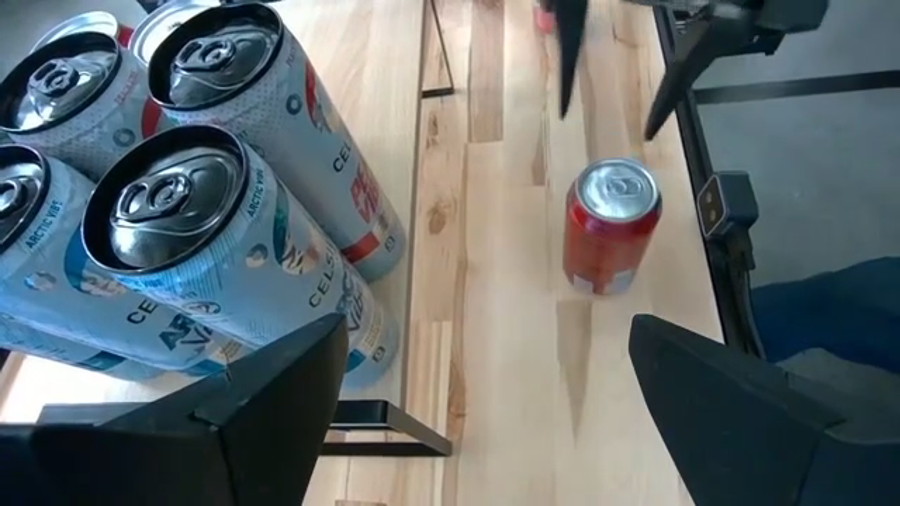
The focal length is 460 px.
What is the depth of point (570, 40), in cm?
28.7
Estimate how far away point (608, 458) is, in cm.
34.8
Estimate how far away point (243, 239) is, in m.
0.13
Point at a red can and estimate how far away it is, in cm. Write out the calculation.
Location: (608, 226)
Opposite edges: (564, 223), (654, 230)
Size in the image = √((654 - 564)² + (230 - 223)²) = 90 px
True size ≈ 6.1 cm
Distance from the camera = focal length · true size / size in the image = 460 · 6.1 / 90 = 31.2 cm
